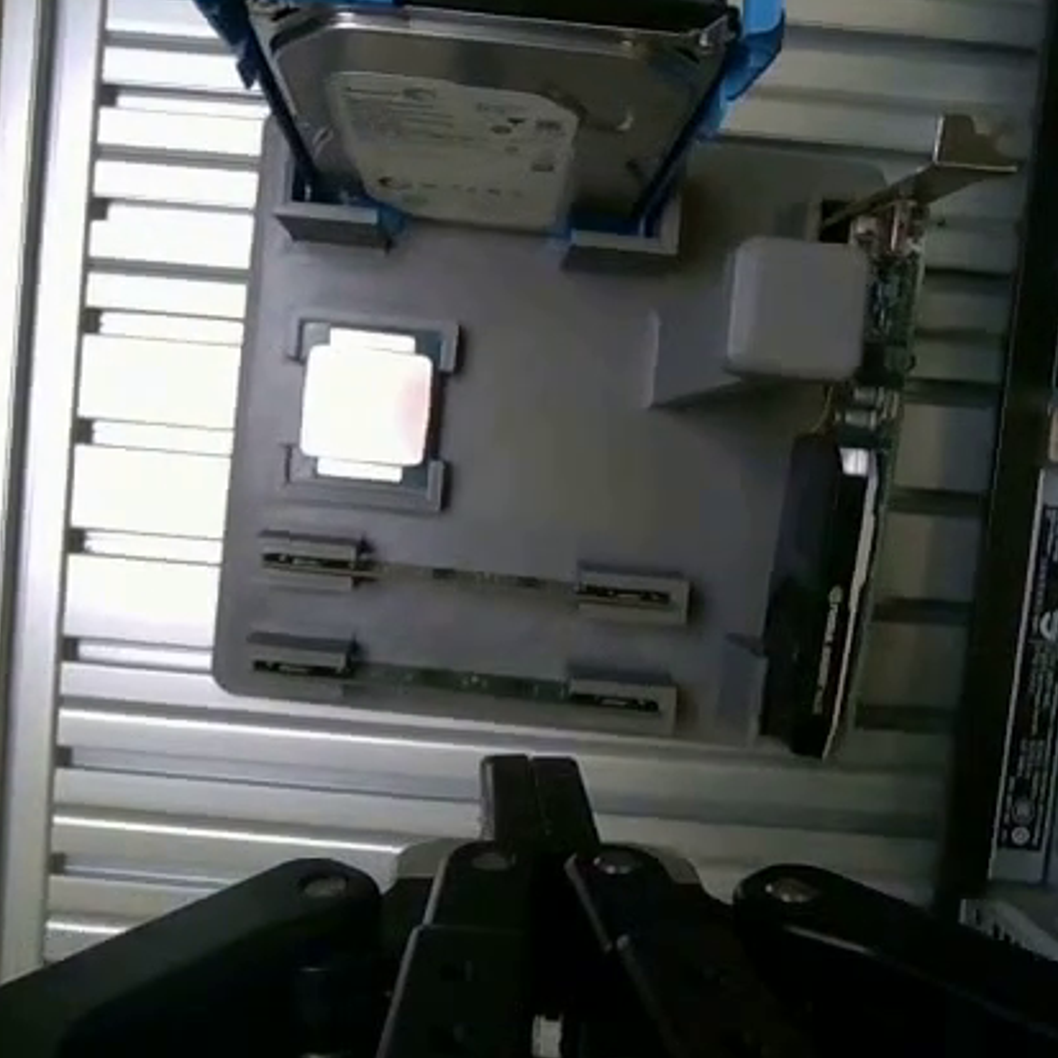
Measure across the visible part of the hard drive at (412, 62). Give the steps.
Real size ≈ 11.1 cm
Edge pixels: (229, 41), (730, 101)
Size in pixels = √((730 - 229)² + (101 - 41)²) = 505 px
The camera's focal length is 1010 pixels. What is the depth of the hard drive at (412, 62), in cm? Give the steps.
Distance from the camera = focal length · real size / size in pixels = 1010 · 11.1 / 505 = 22.2 cm
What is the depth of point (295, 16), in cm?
20.8
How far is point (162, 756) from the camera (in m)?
0.372
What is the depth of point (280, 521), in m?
0.353
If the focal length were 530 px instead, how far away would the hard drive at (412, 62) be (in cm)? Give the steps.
Distance from the camera = focal length · real size / size in pixels = 530 · 11.1 / 505 = 11.6 cm
